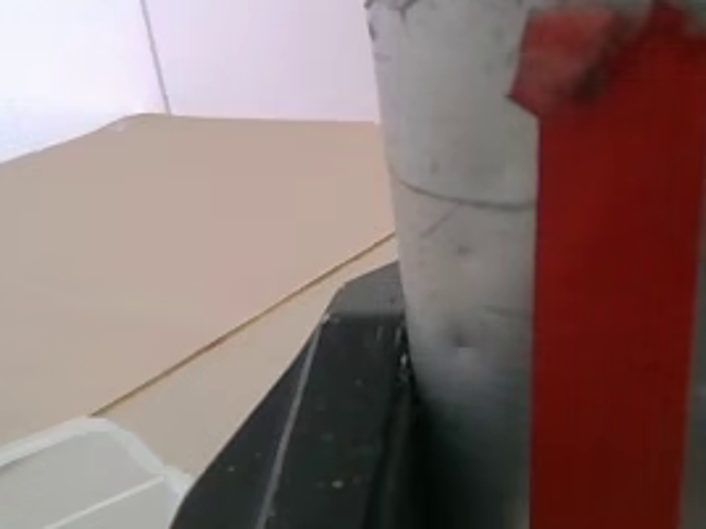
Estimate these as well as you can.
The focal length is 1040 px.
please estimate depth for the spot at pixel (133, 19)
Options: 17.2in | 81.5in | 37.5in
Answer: 37.5in
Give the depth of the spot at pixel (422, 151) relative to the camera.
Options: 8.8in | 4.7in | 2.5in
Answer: 2.5in
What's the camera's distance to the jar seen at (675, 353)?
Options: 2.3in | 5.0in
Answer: 2.3in
